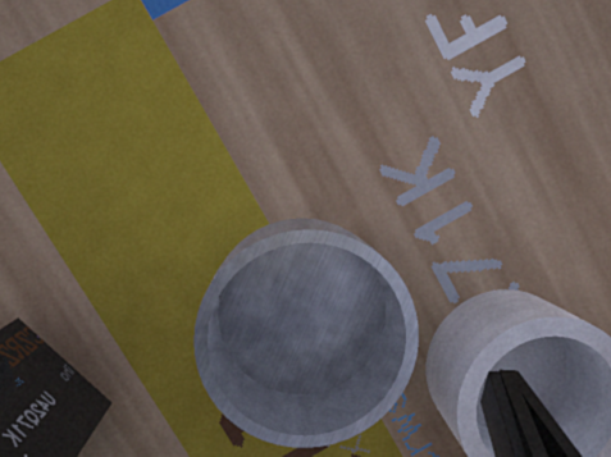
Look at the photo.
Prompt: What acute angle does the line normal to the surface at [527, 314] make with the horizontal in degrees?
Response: 1

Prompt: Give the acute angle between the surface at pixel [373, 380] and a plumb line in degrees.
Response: 1

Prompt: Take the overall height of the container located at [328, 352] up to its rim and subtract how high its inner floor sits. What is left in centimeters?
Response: 2.3

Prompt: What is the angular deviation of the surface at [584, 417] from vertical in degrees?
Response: 0

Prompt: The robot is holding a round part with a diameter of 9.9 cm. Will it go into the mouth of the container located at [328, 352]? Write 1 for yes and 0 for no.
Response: 0

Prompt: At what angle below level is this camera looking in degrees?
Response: 82

